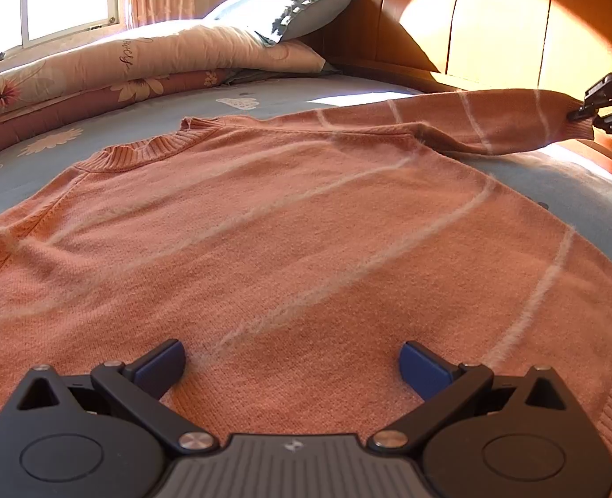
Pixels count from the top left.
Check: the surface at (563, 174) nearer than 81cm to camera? Yes
